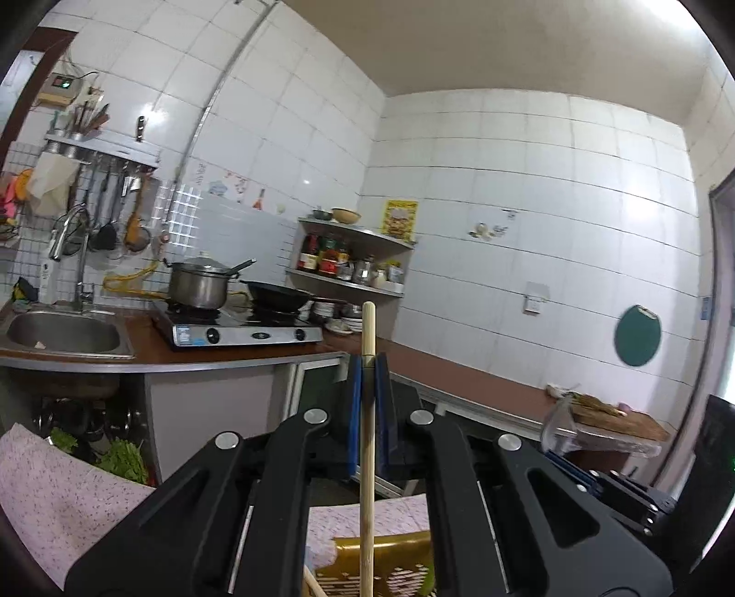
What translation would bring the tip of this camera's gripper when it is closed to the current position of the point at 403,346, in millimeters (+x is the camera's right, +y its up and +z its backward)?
(234, -298, -1657)

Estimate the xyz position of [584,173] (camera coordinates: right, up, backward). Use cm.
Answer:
(132.2, 73.2, -122.5)

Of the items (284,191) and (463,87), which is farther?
(463,87)

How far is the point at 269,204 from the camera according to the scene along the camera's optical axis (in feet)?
4.87

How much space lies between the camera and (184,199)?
1.06 m

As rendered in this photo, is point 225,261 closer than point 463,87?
Yes

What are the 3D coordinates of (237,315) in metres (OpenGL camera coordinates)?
(-0.538, -0.090, -1.089)

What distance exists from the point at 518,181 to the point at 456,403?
4.427 feet

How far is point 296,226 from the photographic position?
1.70m

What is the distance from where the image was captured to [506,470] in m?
0.05

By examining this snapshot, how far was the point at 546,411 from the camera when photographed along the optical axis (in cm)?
95.6

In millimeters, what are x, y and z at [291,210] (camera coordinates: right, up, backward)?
(-459, 508, -1625)

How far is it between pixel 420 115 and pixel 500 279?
1417 millimetres

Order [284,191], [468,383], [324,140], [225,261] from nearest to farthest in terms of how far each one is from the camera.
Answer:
[468,383], [225,261], [284,191], [324,140]

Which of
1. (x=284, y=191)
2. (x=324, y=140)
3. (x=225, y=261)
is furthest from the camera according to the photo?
(x=324, y=140)

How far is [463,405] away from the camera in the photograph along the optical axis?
1.00 m

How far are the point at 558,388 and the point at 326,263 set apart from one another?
1510 mm

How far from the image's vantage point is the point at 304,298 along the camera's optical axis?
4.199 ft

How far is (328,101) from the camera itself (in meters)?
1.60

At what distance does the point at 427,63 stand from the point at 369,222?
1328 mm

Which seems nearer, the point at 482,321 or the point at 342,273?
the point at 482,321

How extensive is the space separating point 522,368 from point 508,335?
21.4cm

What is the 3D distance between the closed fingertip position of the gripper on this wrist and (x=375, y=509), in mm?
409

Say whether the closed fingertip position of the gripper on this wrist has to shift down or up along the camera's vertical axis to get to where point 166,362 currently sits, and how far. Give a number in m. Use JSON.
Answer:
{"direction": "down", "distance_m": 0.161}

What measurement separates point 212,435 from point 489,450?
44.37 inches

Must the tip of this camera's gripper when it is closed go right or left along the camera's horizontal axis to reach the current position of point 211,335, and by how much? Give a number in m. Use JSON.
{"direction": "left", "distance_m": 0.518}

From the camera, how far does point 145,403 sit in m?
0.60
